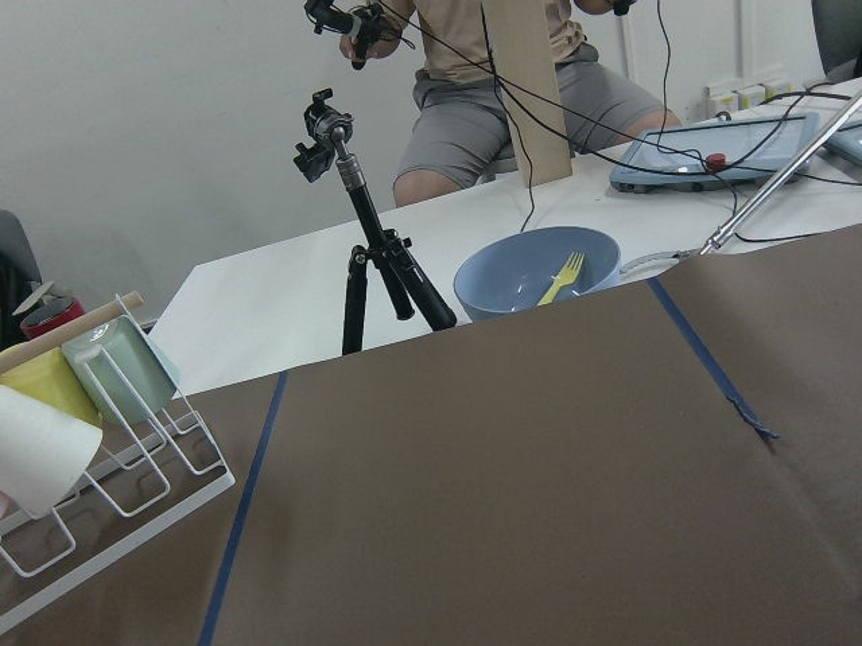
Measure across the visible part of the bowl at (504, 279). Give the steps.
Real span ≈ 19.6 cm
Edge pixels: (454, 288), (619, 248)
Apparent span = √((619 - 454)² + (288 - 248)²) = 170 px
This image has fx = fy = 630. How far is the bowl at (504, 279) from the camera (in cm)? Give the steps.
Depth = focal length × real span / apparent span = 630 × 19.6 / 170 = 72.6 cm
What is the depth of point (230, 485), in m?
0.550
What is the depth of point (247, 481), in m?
0.549
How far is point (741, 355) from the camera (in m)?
0.503
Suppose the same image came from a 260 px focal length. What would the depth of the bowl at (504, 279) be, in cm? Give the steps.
Depth = focal length × real span / apparent span = 260 × 19.6 / 170 = 30.0 cm
